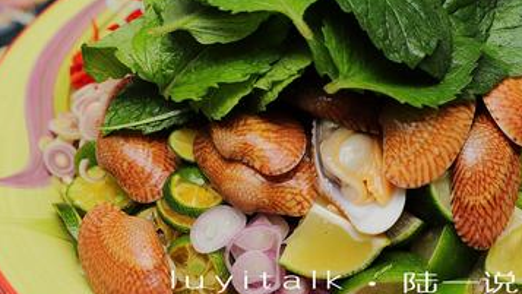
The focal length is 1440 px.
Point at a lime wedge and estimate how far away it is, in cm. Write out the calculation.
Pixel: (329, 246)
Opposite edges: (285, 246), (385, 246)
Size in the image = 385 - 285 = 100 px
Actual size: about 4.2 cm
Depth = focal length * actual size / size in the image = 1440 * 4.2 / 100 = 60.5 cm
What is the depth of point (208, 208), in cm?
62.4
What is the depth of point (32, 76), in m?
0.707
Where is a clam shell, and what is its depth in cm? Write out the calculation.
Pixel: (484, 183)
Opposite edges: (478, 247), (490, 117)
Size in the image = sqrt((490 - 478)^2 + (247 - 117)^2) = 131 px
Actual size: about 5.5 cm
Depth = focal length * actual size / size in the image = 1440 * 5.5 / 131 = 60.5 cm
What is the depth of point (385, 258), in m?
0.610
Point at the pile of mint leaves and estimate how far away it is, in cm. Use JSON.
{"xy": [319, 10], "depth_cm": 60.6}
